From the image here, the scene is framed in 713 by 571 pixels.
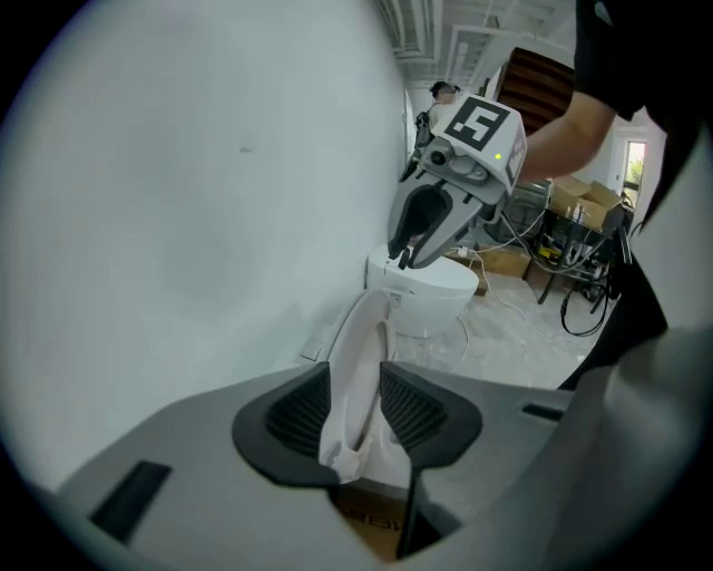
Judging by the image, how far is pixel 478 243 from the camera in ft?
5.386

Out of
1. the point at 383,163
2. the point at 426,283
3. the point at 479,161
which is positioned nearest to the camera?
the point at 479,161

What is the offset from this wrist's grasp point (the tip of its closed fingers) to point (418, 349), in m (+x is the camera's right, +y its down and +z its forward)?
(0.390, 0.370, 0.877)

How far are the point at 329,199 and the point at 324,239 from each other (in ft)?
0.445

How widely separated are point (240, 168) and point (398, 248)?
30.0 centimetres

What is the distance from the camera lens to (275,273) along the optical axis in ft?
1.183

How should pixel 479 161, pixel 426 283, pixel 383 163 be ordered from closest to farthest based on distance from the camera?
pixel 479 161 → pixel 426 283 → pixel 383 163

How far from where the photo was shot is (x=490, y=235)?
5.941 feet

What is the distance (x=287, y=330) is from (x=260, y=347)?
0.319 ft

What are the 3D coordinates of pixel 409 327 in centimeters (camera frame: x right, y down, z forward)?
(33.7, 27.9, 100.6)

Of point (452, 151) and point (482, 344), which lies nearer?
point (452, 151)

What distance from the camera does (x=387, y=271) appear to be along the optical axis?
2.874 feet

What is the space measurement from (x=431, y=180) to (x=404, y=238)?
0.267 feet

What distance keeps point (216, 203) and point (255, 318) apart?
0.760ft

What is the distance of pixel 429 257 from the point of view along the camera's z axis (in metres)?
0.174

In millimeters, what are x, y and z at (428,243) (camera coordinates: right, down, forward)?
(79, -43, 172)

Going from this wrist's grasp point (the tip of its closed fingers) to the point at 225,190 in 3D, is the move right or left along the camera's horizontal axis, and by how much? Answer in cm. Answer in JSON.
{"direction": "left", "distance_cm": 22.1}

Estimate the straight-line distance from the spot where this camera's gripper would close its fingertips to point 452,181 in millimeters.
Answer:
204

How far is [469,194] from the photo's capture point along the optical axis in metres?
0.150

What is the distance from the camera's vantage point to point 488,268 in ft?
5.359

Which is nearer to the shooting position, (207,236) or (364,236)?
(207,236)

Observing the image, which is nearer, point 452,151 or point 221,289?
point 452,151

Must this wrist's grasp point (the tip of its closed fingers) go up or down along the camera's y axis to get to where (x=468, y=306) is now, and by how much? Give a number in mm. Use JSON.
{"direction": "down", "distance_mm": 144}

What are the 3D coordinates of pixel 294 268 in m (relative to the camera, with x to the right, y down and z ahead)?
(-0.158, -0.038, 0.420)

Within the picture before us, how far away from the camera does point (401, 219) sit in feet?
0.652

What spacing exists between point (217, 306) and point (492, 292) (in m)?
1.943

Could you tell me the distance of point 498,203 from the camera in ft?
0.462
